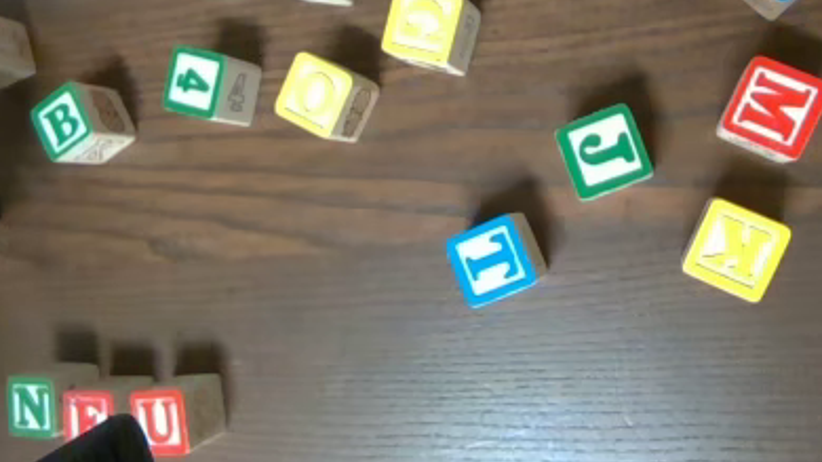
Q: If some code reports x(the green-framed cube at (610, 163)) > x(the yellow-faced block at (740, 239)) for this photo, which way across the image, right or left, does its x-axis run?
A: left
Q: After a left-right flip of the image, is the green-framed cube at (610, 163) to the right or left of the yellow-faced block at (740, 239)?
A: right
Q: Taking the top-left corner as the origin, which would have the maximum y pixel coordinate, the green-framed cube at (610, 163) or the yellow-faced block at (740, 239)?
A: the yellow-faced block
